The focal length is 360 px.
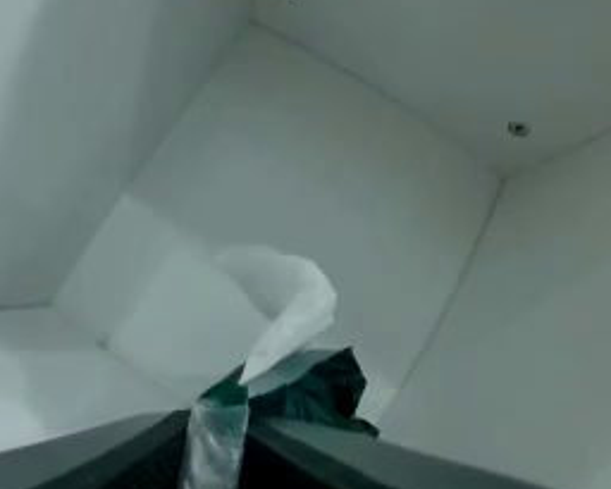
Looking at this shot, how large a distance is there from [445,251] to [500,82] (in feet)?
0.400

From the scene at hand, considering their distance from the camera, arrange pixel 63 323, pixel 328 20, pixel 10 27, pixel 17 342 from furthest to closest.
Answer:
pixel 328 20 > pixel 63 323 > pixel 17 342 > pixel 10 27

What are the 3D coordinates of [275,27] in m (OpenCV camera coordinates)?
(-0.017, -0.174, 0.264)

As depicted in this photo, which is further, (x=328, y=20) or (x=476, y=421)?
(x=328, y=20)

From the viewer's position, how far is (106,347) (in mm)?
222

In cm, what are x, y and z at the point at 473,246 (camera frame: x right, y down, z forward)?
(12.8, 0.2, 27.4)

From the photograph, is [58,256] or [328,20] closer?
[58,256]

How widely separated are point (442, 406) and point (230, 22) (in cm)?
29.4

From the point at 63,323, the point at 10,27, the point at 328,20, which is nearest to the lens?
the point at 10,27

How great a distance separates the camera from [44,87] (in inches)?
4.42

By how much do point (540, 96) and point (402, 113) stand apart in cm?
10.0

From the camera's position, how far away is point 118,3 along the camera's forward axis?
12.5cm

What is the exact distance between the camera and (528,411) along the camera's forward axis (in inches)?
5.95

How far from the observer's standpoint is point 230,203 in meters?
0.248

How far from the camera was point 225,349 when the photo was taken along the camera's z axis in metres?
0.239

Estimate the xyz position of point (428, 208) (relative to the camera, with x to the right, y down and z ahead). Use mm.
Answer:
(92, -26, 272)

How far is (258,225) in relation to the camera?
250 millimetres

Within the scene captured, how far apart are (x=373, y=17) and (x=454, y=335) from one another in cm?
21.4

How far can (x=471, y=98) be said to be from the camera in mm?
245

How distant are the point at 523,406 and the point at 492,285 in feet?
0.300

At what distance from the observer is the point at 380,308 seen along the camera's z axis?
25.9 centimetres

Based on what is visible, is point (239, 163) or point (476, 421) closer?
point (476, 421)

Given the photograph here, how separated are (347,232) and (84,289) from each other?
0.193 metres
